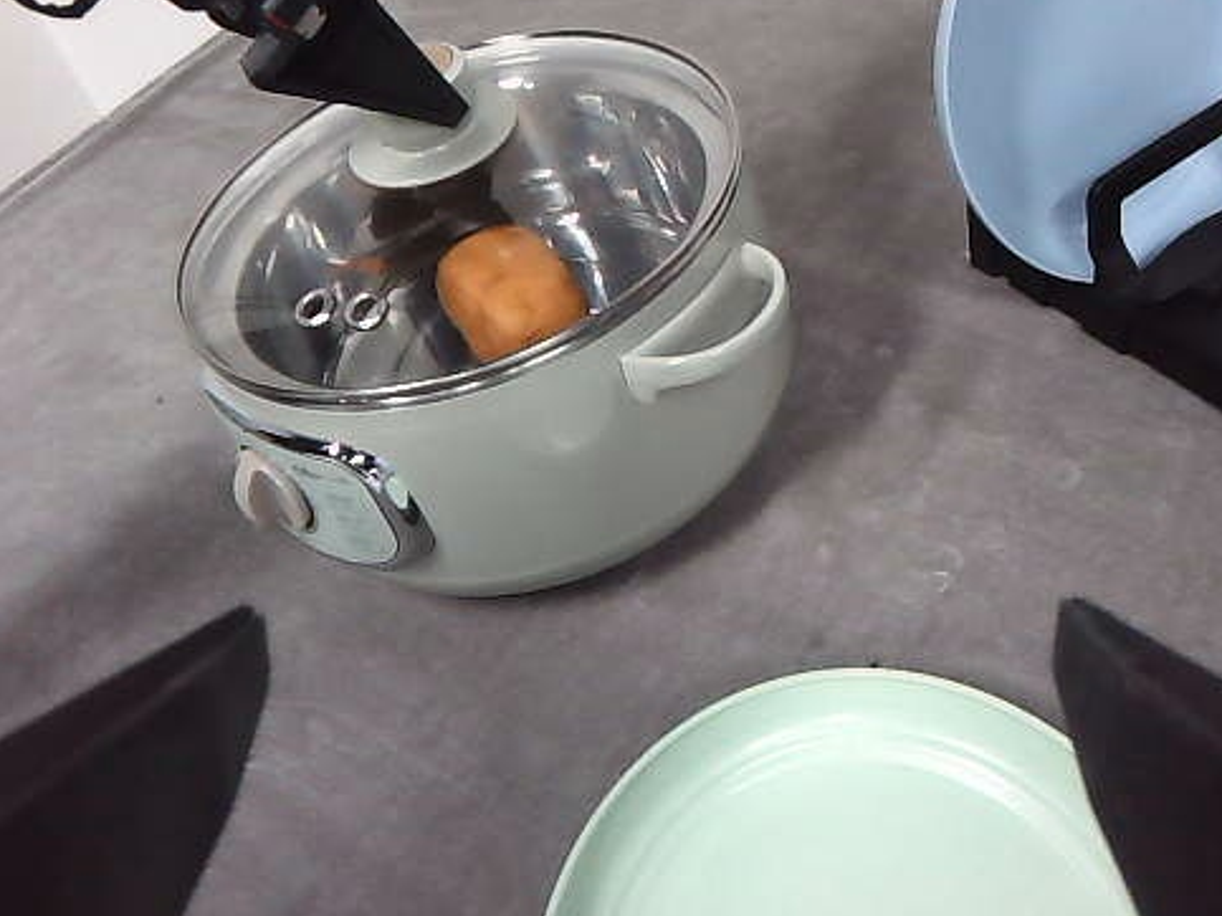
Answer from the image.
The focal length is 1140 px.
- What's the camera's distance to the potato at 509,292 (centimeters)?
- Roughly 48.6 centimeters
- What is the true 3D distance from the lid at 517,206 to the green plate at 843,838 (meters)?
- Roughly 0.320 meters
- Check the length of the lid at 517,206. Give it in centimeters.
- Roughly 23.4 centimeters
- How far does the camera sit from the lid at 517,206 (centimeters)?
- Roughly 55.6 centimeters
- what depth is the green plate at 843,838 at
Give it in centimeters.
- Roughly 38.0 centimeters
